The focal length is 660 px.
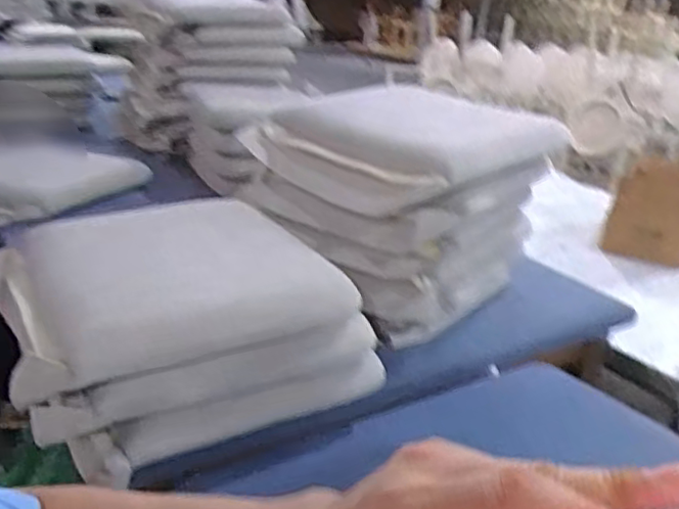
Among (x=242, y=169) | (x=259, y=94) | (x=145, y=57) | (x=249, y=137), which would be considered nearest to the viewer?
(x=249, y=137)

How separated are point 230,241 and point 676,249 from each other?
1.547 m

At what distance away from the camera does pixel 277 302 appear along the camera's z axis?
0.835m

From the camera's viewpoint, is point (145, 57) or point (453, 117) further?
point (145, 57)

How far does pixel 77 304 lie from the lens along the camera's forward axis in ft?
2.611

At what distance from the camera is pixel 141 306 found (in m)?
0.774

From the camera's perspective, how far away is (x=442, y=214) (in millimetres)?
1006

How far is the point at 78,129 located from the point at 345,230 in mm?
1650

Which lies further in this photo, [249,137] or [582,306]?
[582,306]

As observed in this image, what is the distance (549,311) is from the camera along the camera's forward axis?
138.5 cm

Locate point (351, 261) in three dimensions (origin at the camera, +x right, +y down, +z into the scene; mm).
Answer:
(21, 12, 1142)

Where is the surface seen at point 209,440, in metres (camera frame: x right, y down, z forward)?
(-0.161, 0.230, 0.824)

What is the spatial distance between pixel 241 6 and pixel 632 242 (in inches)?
57.69

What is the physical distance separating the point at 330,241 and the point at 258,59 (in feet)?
4.093

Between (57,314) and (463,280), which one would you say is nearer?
(57,314)

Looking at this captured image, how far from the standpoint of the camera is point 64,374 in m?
0.731

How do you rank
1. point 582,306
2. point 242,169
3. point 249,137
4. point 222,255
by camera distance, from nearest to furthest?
point 222,255 → point 249,137 → point 582,306 → point 242,169

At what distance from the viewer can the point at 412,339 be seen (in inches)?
44.00

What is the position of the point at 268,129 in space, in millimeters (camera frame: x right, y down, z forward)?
(-131, -232, 1223)

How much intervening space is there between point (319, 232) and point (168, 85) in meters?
1.280

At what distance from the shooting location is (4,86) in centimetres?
226.2

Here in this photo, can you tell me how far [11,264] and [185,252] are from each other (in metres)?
0.261

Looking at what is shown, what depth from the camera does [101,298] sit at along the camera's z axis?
2.626 ft
